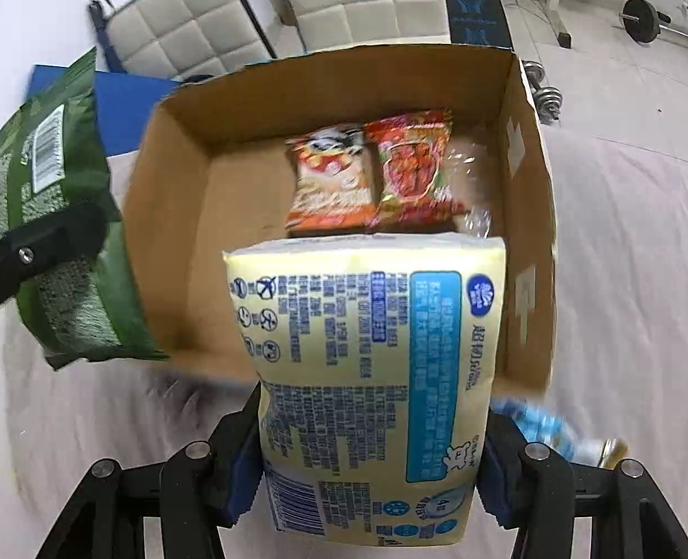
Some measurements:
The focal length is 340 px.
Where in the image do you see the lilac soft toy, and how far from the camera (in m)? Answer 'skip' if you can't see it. skip
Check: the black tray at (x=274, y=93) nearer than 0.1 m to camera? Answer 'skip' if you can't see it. skip
